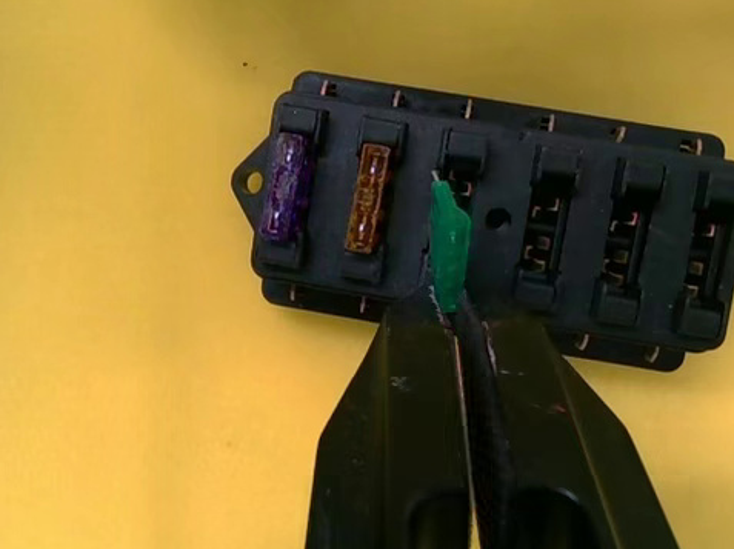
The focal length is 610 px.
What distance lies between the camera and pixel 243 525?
138 mm

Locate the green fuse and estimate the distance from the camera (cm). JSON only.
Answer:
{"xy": [448, 242], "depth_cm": 10.2}

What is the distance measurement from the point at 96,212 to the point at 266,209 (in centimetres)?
4.9

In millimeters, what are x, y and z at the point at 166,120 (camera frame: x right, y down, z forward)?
(-44, -34, 135)

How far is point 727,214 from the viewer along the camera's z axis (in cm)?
10.5

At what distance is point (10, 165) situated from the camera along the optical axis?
0.139 meters

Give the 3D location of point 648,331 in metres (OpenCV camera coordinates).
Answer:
(0.052, 0.010, 0.108)

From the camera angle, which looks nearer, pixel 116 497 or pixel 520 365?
pixel 520 365

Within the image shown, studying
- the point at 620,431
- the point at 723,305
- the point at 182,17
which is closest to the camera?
the point at 620,431

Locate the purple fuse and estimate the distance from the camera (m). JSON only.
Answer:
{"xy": [282, 188], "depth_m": 0.112}

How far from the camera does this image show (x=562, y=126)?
0.117 m

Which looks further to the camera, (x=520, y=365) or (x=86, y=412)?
(x=86, y=412)

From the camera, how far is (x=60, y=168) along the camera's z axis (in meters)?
0.138

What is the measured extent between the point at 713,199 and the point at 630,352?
0.034 metres

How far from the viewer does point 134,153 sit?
5.36 inches

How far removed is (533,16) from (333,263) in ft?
0.229

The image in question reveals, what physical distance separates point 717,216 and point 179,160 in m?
0.111

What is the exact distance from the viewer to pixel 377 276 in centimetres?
11.3

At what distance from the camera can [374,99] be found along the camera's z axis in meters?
0.119
